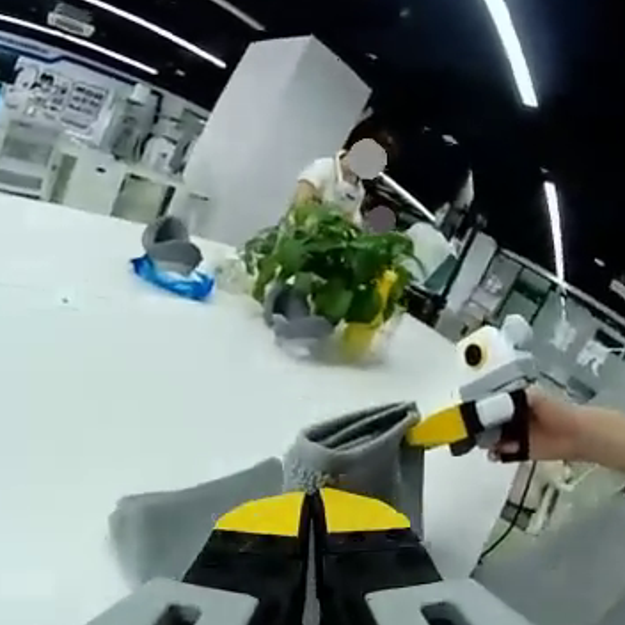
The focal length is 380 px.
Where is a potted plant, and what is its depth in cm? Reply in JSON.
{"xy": [348, 270], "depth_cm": 74.5}
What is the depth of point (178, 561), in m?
0.213
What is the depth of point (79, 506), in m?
0.207
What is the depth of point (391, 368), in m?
0.904
